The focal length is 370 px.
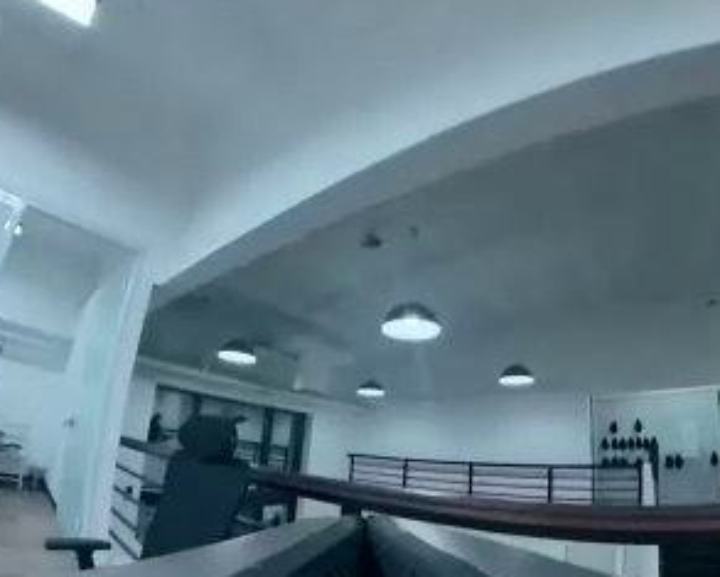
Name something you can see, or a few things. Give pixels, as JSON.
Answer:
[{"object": "railing", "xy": [603, 494]}]

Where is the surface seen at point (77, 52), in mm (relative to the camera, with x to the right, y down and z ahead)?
(-2394, -2090, 2550)

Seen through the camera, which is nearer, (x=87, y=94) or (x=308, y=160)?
(x=308, y=160)

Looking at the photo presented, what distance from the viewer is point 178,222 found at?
3200mm

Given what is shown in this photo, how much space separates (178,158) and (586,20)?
3.35m

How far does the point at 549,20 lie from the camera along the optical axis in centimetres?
128.9

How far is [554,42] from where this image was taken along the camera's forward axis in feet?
4.03

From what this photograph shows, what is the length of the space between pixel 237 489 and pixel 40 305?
204.20 inches

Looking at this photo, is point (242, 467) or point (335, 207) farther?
point (335, 207)

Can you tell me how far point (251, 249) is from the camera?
233.7 cm

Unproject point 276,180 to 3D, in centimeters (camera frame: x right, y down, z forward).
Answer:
(-49.4, -64.9, 219.1)

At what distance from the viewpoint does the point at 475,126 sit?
1364mm

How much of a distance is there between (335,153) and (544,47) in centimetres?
105.5

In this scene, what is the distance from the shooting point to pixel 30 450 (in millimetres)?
3890

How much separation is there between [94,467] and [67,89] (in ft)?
10.35

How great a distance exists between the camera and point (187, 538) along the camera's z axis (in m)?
1.10

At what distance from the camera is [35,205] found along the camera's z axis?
2.30m

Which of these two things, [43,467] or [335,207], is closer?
[335,207]
